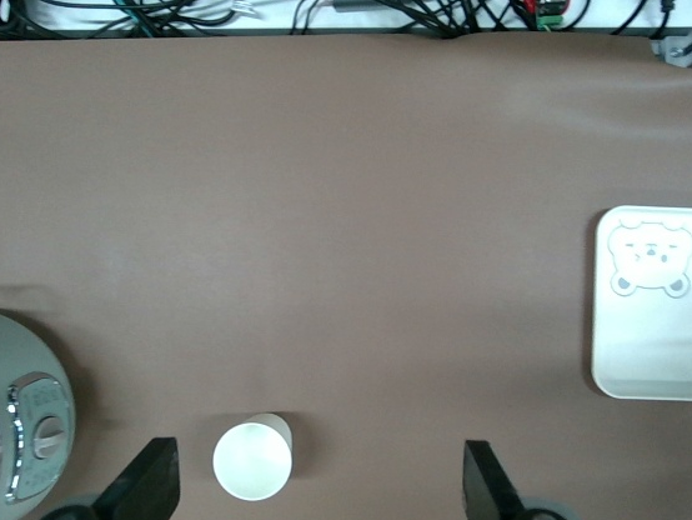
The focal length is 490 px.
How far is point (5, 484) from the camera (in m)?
0.441
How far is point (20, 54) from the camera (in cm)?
56.9
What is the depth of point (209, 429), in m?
0.560
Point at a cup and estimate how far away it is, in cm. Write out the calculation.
Pixel: (251, 460)
Edges: (252, 416), (252, 500)
Size in the image = 500 − 416 = 84 px
Physical size ≈ 8.0 cm
Depth = focal length × physical size ÷ size in the image = 490 × 8.0 ÷ 84 = 46.7 cm
